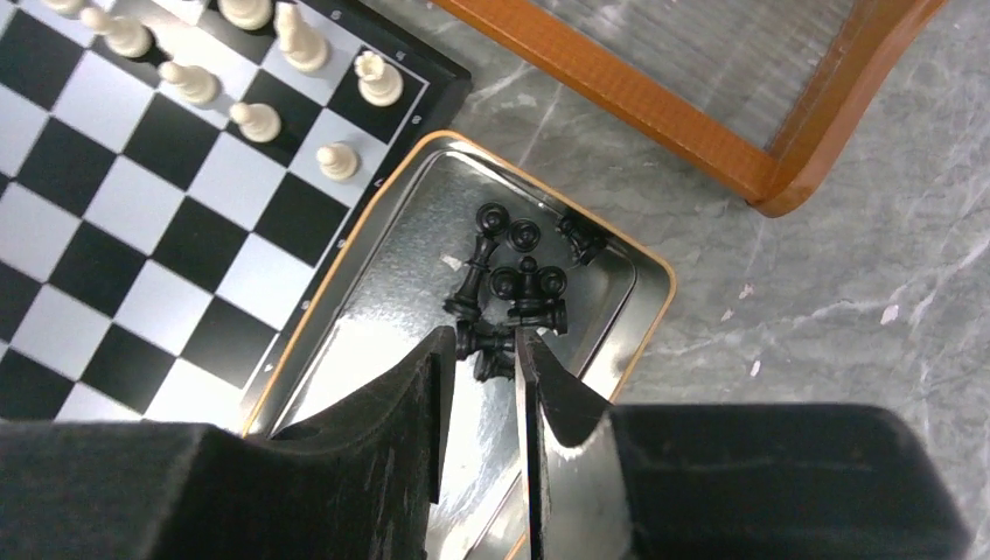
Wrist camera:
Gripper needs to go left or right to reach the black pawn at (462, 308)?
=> Left
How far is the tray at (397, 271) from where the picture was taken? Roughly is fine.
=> 9 inches
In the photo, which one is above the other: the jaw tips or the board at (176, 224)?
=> The board at (176, 224)
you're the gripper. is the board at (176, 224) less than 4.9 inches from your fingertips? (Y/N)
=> N
